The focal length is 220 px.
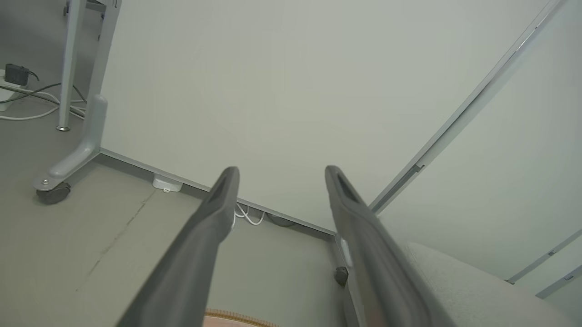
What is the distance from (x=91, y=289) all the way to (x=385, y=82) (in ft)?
2.913

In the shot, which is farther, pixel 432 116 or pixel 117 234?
pixel 432 116

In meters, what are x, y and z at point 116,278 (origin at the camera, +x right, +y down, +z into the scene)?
(-0.399, 0.282, 0.487)

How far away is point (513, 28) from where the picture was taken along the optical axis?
23.43 inches

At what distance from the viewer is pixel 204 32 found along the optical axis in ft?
1.789

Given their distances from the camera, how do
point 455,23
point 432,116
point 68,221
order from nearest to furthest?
point 68,221 → point 455,23 → point 432,116

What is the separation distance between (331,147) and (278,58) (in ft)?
1.052

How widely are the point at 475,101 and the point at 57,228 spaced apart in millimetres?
1229

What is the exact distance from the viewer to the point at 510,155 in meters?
0.812

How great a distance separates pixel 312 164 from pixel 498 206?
2.916 feet

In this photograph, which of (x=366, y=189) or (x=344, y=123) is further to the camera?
(x=366, y=189)

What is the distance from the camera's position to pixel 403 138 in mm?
744

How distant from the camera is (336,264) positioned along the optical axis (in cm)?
90.1

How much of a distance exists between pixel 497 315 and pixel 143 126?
40.35 inches

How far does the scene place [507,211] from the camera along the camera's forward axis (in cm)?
96.7

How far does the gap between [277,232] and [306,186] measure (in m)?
0.235

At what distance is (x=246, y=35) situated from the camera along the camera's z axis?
557mm

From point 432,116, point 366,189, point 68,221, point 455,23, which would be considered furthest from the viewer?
point 366,189

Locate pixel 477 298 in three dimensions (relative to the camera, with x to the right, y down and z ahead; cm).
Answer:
(43.7, 33.5, 49.4)

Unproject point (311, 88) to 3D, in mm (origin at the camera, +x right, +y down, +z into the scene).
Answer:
(59, -195, 637)

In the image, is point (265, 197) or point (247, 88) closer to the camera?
point (247, 88)

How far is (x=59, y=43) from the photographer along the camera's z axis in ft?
3.924

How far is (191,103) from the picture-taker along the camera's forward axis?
24.71 inches
